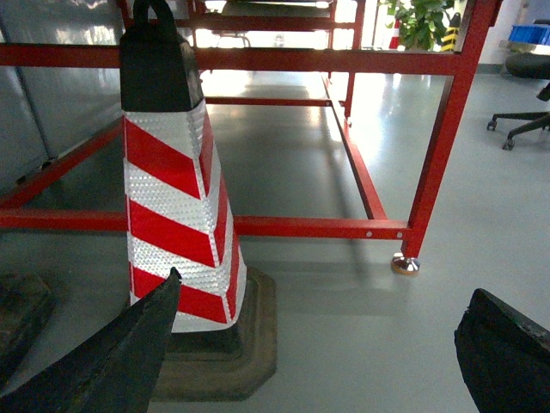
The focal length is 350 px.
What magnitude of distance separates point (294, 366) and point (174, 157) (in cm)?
48.1

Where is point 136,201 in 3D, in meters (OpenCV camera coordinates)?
(-0.230, -0.019, 0.544)

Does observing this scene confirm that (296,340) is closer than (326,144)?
Yes

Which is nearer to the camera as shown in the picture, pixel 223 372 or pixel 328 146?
pixel 223 372

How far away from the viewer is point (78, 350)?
0.07m

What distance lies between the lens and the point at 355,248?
1.04 m

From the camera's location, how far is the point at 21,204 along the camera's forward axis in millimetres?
1019

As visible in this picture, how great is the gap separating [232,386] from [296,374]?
13.1 cm

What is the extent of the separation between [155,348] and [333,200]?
3.937ft

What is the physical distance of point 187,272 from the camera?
1.958 ft

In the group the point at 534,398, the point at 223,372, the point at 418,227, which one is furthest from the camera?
the point at 418,227

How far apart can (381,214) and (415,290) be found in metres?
0.22

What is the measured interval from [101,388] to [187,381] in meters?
0.66

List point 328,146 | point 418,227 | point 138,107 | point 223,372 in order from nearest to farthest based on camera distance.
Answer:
point 138,107 → point 223,372 → point 418,227 → point 328,146

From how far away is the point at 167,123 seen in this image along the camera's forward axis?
496mm

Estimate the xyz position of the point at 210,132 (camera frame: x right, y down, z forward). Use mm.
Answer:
(-123, -141, 596)

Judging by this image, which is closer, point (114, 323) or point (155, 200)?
point (114, 323)

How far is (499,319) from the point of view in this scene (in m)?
0.08

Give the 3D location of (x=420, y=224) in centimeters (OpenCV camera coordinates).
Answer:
(35.5, 2.9, 87.4)

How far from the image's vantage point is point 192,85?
503 mm

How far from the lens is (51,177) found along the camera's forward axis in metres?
1.15

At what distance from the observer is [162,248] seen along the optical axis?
0.58 m

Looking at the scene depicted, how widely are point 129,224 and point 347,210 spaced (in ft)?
2.64
